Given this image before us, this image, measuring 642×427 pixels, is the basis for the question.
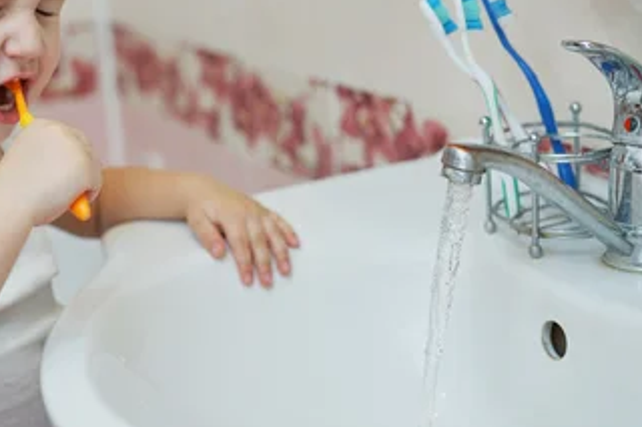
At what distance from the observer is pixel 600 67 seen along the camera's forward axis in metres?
0.76

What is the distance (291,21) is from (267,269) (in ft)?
1.66

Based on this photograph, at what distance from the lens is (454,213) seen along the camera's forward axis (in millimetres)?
757

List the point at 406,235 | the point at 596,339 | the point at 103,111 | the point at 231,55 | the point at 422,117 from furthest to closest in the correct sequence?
1. the point at 103,111
2. the point at 231,55
3. the point at 422,117
4. the point at 406,235
5. the point at 596,339

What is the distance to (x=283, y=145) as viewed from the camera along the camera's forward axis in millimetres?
1379

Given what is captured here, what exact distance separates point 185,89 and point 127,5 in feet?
0.80

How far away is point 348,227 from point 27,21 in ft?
0.93

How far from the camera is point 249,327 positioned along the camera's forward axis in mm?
859

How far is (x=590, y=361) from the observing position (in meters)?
0.74

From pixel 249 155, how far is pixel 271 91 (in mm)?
129

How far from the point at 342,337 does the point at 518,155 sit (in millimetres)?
226

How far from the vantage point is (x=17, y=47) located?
0.81 metres

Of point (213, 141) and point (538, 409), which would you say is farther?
point (213, 141)

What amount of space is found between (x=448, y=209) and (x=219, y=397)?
0.21 meters

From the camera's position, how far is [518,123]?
0.87 metres

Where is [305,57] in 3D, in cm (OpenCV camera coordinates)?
(-2, -17, 128)

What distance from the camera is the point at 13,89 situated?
0.84m

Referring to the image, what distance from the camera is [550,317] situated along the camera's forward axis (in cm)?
77

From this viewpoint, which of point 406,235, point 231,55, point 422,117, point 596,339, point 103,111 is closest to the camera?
point 596,339

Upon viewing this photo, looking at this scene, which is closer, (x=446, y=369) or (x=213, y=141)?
(x=446, y=369)

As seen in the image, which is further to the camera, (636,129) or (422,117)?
(422,117)

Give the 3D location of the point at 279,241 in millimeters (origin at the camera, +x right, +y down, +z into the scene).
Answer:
(-31, 21, 874)

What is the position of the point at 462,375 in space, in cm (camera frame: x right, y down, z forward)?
(10, 11, 84)
